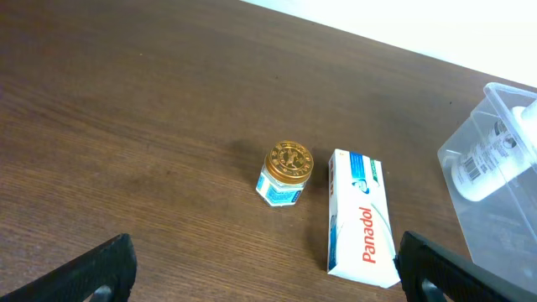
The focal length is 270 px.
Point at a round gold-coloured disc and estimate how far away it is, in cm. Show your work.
Pixel: (289, 159)
Edges: (269, 152), (310, 173)
Size in pixels = sqrt((310 - 269)**2 + (173 - 152)**2) = 46 px
Actual size ~ 3.8 cm
Depth = focal length * actual size / size in pixels = 270 * 3.8 / 46 = 22.3 cm
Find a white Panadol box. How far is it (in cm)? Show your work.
Pixel: (361, 242)
Edges: (330, 218), (388, 218)
Size in pixels = 388 - 330 = 58 px
Actual size ~ 5.0 cm
Depth = focal length * actual size / size in pixels = 270 * 5.0 / 58 = 23.3 cm
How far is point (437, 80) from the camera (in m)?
0.498
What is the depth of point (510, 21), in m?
0.506
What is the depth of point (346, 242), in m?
0.214
